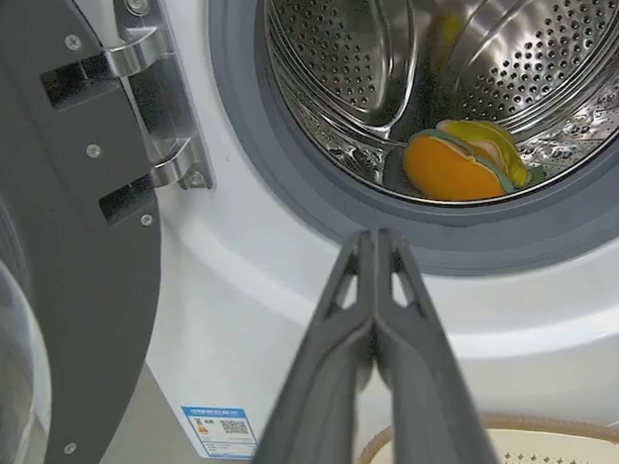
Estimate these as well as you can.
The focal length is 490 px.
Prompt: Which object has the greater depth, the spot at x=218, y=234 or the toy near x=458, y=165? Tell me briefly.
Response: The toy near x=458, y=165.

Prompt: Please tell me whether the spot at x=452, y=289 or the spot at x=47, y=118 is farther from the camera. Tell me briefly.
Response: That would be the spot at x=452, y=289.

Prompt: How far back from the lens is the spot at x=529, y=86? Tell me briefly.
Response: It's about 649 mm away.

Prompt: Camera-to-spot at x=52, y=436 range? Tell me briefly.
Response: That's 323 mm.

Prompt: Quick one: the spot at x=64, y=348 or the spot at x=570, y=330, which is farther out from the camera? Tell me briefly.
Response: The spot at x=570, y=330 is the farther one.

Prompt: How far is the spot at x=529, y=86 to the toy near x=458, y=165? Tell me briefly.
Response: 231 mm

